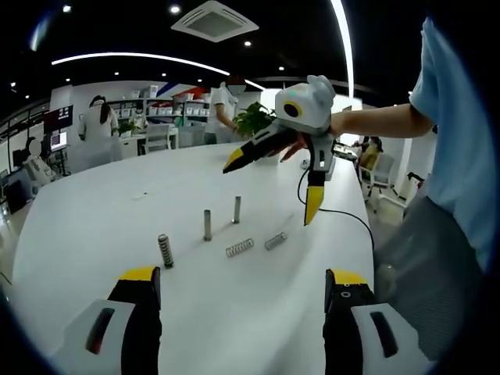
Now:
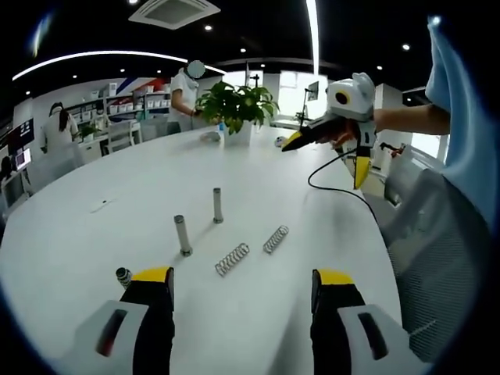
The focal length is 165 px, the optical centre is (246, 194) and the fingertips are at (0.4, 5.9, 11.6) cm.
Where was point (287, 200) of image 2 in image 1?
[295, 214]
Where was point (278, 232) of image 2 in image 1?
[279, 236]
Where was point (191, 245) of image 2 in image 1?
[211, 234]
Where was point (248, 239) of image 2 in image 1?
[255, 237]
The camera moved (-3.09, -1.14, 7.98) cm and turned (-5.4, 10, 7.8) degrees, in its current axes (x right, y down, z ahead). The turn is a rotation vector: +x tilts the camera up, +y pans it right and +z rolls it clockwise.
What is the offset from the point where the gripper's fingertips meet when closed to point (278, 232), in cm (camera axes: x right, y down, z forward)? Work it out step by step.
In image 1: (279, 236)
Lens distortion: small
Without the rotation = (279, 236) rotated by (5.4, -10, -7.8) degrees = (254, 216)
Shift in x = 254 - 278 = -24 px
Pixels from centre = 254 - 246 = 8 px
Depth = (focal length * move right - pixels from centre * move ahead) / shift = (165 * (-3.09) - 8 * 7.98) / (-24) = (-509.85 - 63.84) / (-24) = -573.69 / (-24) = 23.9 cm
Right of the camera ≈ 4.8 cm
Down from the camera ≈ 5.7 cm
From the fingertips = (right, down, depth) - fingertips = (4.8, 5.7, 23.9) - (0.4, 5.9, 11.6) = (4.4, -0.2, 12.3) cm
Between the fingers? no
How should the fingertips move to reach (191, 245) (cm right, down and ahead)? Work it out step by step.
In image 1: (211, 234)
Lens distortion: too large to triangulate
Estimated depth ≈ 21.3 cm
Right of the camera ≈ -7.7 cm
Down from the camera ≈ 7.2 cm
From the fingertips = (right, down, depth) - fingertips = (-7.7, 7.2, 21.3) - (0.4, 5.9, 11.6) = (-8.1, 1.3, 9.7) cm
Between the fingers? no
